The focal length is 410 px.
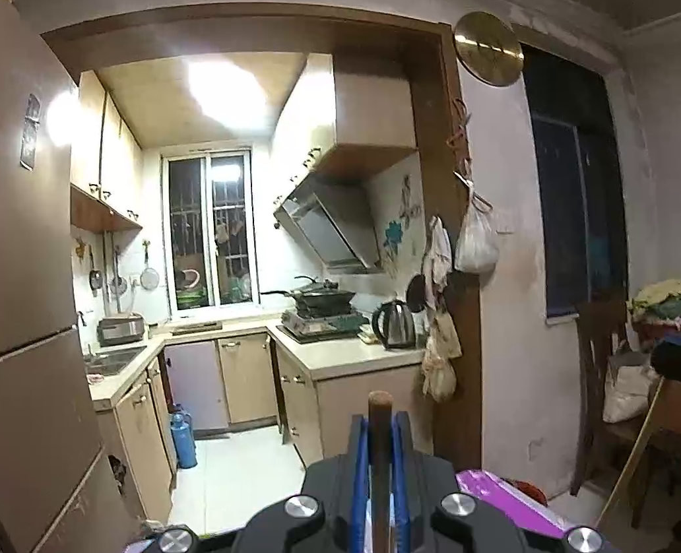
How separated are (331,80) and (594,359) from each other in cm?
170.1

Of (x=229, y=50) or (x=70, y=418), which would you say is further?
(x=229, y=50)

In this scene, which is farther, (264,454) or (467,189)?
(264,454)

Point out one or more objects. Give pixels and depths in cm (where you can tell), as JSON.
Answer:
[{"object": "brown wooden chopstick", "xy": [381, 528]}, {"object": "chair", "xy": [600, 383], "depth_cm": 154.5}]

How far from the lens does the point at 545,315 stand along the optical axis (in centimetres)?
152.8

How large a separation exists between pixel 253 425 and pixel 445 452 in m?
1.766

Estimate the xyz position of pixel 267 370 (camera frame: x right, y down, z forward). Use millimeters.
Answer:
(-545, 681, 2904)

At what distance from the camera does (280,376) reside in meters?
2.547

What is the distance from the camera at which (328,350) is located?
1861mm

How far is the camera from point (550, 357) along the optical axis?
5.051ft

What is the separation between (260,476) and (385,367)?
119.4 cm

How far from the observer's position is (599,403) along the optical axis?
5.023ft

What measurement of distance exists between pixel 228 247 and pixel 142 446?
2.134m

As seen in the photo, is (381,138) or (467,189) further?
(381,138)

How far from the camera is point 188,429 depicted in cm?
237.9

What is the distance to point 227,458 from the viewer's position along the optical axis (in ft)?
7.992

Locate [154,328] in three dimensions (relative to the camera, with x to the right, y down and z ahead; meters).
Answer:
(-1.501, 0.377, 2.989)

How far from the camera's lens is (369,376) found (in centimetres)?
159.7
